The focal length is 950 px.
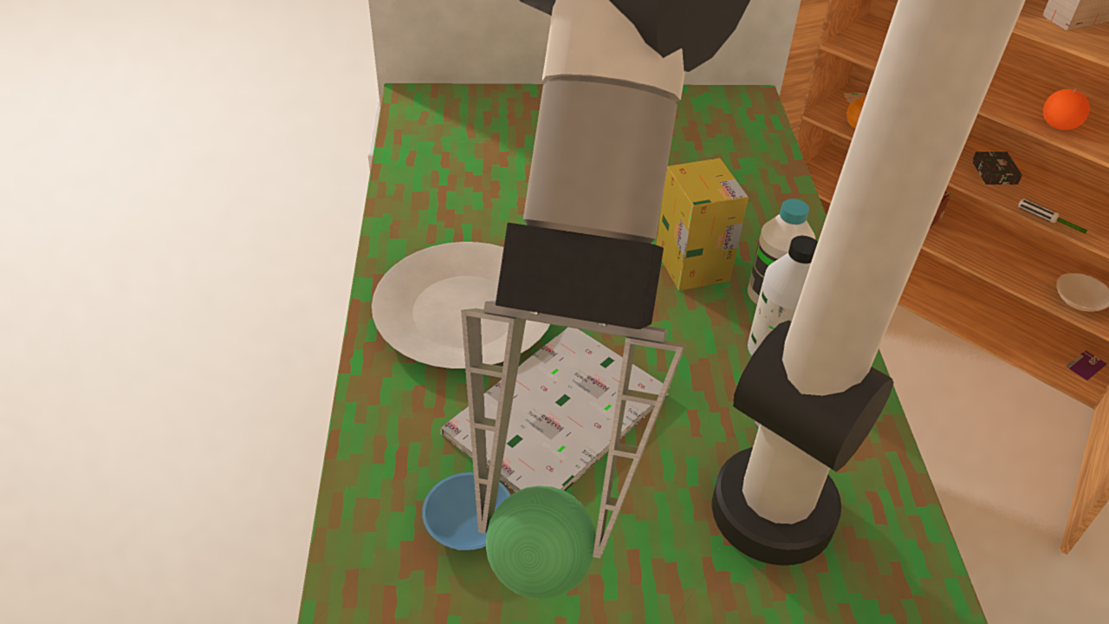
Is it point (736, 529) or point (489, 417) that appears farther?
point (489, 417)

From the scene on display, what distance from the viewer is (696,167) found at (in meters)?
1.11

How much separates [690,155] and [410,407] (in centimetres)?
59.0

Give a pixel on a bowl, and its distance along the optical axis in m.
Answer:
(457, 512), 0.912 m

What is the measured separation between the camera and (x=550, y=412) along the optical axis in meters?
1.00

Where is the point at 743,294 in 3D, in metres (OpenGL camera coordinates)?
(0.229, 0.022, -1.153)

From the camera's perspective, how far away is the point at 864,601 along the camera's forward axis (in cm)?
86.3

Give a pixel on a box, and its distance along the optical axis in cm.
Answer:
(700,223), 108.4 cm

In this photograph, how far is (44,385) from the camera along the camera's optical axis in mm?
2037

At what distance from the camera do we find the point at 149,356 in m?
2.10

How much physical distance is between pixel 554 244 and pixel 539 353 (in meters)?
0.61

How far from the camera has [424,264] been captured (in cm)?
115.2

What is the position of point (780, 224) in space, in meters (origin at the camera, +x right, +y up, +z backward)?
(0.254, 0.098, -1.071)

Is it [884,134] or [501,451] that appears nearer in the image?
[501,451]

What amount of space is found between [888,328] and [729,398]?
1351mm

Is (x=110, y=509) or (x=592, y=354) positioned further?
(x=110, y=509)

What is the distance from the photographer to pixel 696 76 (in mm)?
1487

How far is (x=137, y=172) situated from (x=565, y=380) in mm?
1984

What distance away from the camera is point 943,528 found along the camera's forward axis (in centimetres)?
92.2
